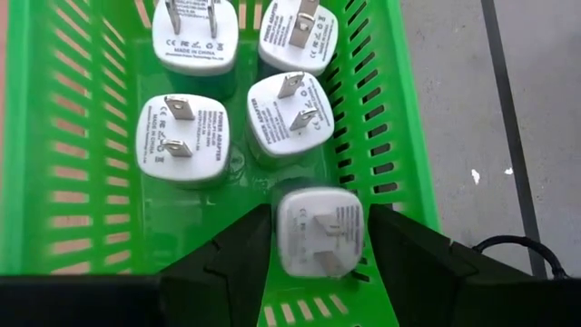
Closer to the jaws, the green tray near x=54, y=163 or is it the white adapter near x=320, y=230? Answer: white adapter
